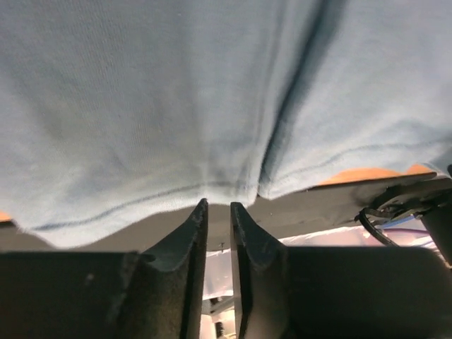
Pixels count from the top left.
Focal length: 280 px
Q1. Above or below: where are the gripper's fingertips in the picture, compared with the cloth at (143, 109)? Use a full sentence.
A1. In the picture, the gripper's fingertips are below the cloth at (143, 109).

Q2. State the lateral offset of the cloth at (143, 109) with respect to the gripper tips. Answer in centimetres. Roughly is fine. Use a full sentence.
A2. The left/right gap between the gripper fingers and the cloth at (143, 109) measures 3 cm left.

